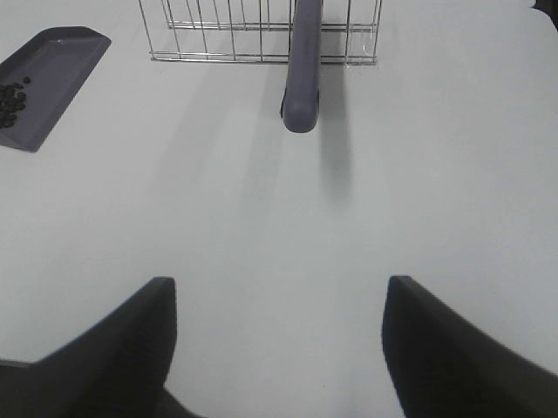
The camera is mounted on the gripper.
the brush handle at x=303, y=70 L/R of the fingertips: Right
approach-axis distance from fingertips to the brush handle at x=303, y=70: 259 millimetres
